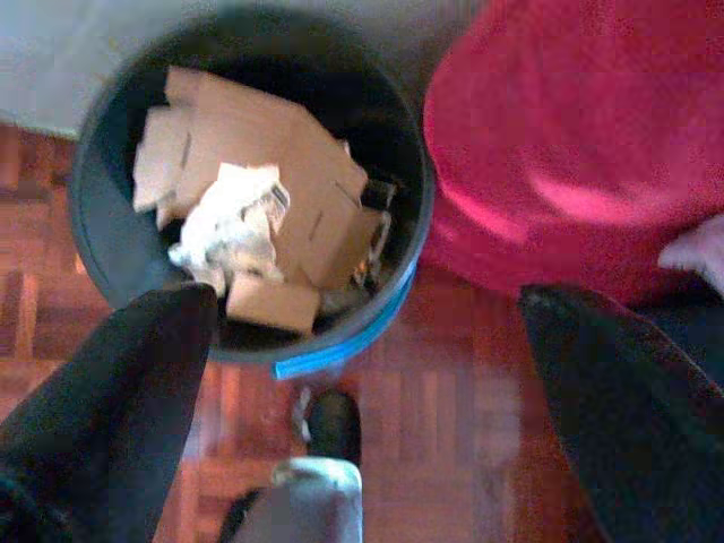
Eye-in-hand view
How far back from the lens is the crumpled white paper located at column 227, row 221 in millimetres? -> 493
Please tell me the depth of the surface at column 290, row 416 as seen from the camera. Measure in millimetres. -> 619
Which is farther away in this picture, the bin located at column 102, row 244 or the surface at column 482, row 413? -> surface at column 482, row 413
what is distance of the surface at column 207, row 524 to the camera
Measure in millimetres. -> 603
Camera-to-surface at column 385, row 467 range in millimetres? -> 612
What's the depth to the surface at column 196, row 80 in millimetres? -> 420
